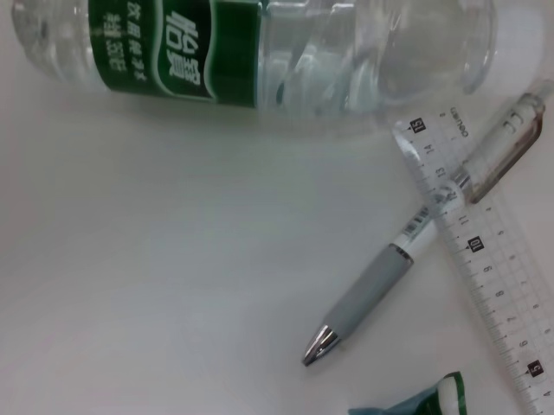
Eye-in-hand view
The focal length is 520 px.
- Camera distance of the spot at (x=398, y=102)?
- 194 millimeters.
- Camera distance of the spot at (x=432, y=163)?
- 208 millimeters.
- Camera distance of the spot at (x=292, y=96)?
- 185 millimeters.
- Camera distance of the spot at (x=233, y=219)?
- 206 millimeters.
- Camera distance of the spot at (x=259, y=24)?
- 171 millimeters.
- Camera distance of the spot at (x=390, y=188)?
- 209 millimeters.
